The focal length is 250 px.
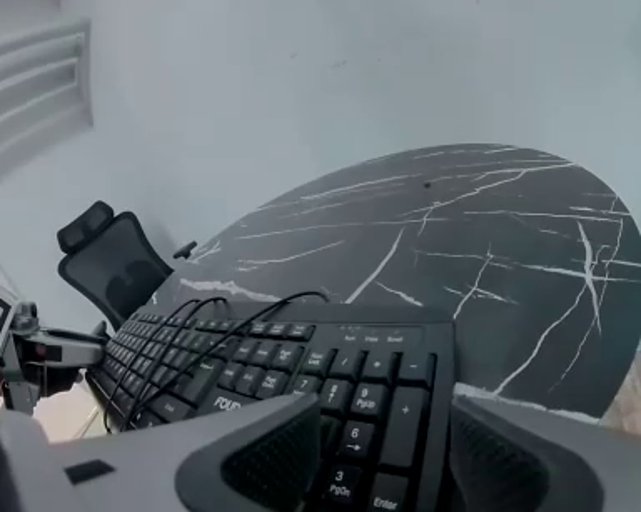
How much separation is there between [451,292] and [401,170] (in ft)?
1.27

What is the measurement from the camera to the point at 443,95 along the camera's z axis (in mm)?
518

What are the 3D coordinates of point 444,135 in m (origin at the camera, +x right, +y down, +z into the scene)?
(0.306, -0.319, 0.569)

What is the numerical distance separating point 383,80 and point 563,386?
2.363ft

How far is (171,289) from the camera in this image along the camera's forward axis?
0.48 metres

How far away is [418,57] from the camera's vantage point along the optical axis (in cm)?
49.9

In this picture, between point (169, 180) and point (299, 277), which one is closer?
point (299, 277)

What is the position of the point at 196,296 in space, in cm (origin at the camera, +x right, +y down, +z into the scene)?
(-19.5, 5.9, 38.7)

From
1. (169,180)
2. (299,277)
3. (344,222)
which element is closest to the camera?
(299,277)

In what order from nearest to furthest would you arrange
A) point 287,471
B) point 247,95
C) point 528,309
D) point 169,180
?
point 287,471
point 528,309
point 247,95
point 169,180

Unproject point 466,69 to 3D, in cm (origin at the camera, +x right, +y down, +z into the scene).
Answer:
(31.3, -45.1, 45.5)

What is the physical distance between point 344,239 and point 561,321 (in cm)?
25.1

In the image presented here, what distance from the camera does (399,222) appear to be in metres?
0.30

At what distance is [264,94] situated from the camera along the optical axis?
759 mm

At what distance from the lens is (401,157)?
1.960 feet

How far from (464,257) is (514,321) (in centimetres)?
8.0

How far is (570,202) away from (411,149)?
51.3cm

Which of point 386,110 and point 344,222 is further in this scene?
point 386,110

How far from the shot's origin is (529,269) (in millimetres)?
147

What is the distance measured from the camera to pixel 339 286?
0.24m

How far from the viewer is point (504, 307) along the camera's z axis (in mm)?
133

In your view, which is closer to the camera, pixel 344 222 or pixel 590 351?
pixel 590 351

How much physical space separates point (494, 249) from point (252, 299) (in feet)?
0.85
